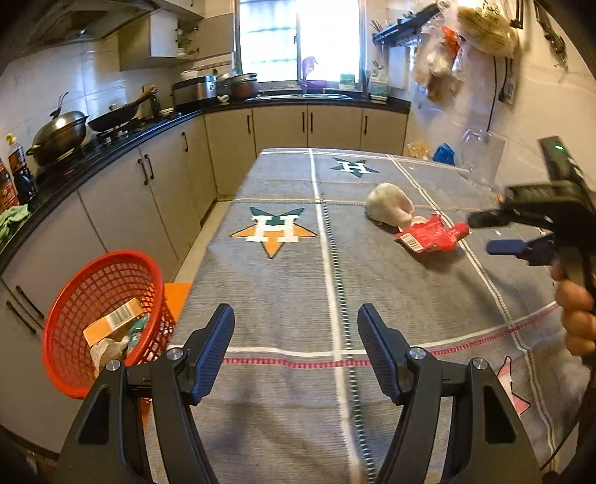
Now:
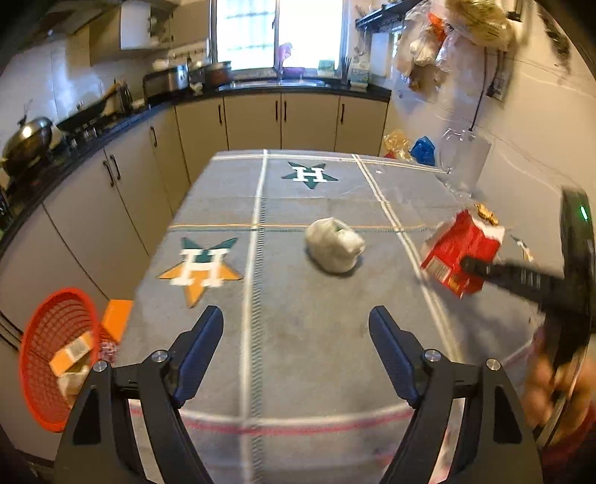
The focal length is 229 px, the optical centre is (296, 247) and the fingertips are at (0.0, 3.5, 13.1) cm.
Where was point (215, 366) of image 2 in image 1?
[302, 305]
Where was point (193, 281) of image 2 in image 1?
[269, 238]
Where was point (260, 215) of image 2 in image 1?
[319, 193]
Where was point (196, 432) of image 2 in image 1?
[287, 370]
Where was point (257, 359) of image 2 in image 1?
[343, 297]
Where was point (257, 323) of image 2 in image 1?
[337, 269]
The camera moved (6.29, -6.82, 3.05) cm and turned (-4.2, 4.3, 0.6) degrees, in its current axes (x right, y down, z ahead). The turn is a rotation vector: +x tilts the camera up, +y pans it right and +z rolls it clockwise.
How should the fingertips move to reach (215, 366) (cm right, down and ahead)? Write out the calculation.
In image 1: (302, 305)
Lens distortion: too large to triangulate
Depth by eye ≈ 17.3 cm
Right of the camera ≈ -7.2 cm
Down from the camera ≈ 10.4 cm
From the fingertips = (right, down, depth) − fingertips = (-7.2, 10.4, 17.3) − (0.0, 3.5, 13.1) = (-7.2, 6.9, 4.2) cm
Between the fingers? no
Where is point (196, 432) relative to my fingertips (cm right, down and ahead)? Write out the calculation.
In image 1: (287, 370)
Lens distortion: too large to triangulate
Depth by eye ≈ 12.5 cm
Right of the camera ≈ -8.1 cm
Down from the camera ≈ 14.9 cm
From the fingertips = (right, down, depth) − fingertips = (-8.1, 14.9, 12.5) − (0.0, 3.5, 13.1) = (-8.1, 11.4, -0.6) cm
Between the fingers? no
